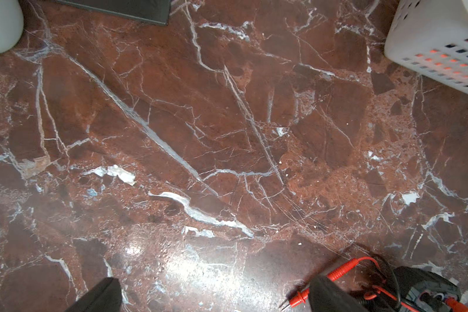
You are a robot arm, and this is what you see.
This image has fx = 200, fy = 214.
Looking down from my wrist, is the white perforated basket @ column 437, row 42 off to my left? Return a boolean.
False
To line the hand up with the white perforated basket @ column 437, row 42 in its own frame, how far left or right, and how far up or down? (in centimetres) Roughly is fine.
Right: 19 centimetres and up: 11 centimetres
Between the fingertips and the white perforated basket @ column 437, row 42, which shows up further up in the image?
The white perforated basket @ column 437, row 42
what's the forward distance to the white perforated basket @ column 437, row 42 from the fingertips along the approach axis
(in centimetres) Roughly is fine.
13 centimetres
